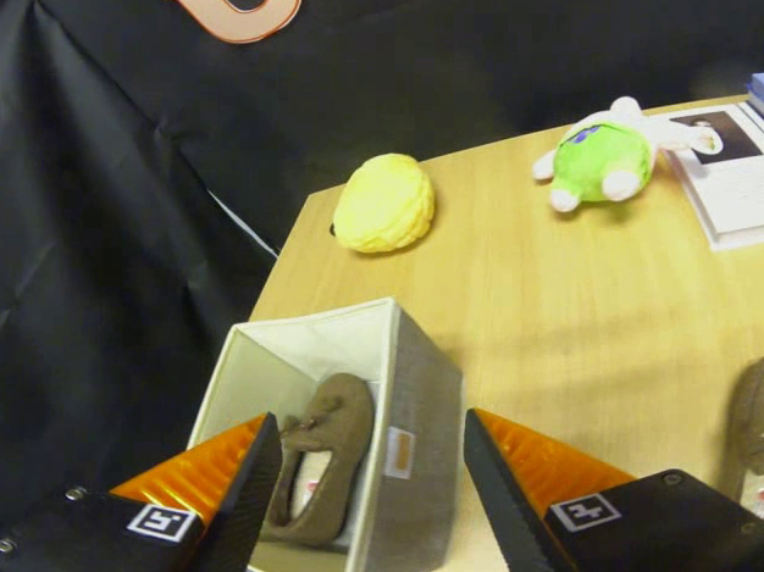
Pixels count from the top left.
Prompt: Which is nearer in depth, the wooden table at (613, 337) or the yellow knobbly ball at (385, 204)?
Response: The wooden table.

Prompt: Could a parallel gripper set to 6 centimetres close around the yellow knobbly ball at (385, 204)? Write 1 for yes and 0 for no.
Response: 0

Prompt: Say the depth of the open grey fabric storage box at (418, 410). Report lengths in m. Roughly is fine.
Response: 0.27 metres.

